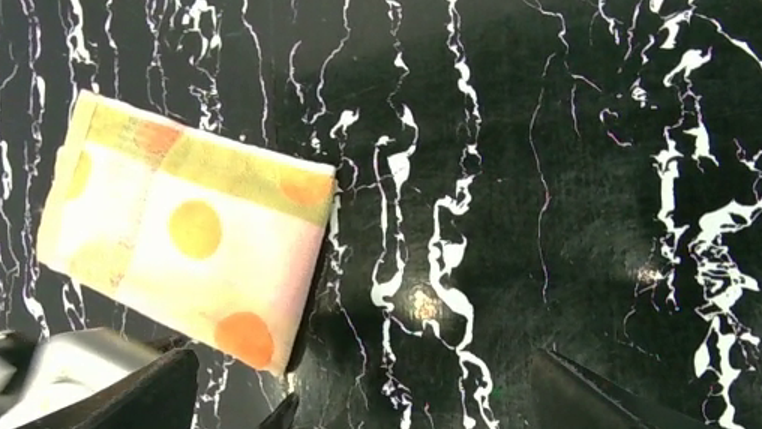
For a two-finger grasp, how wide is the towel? 0.138 m.
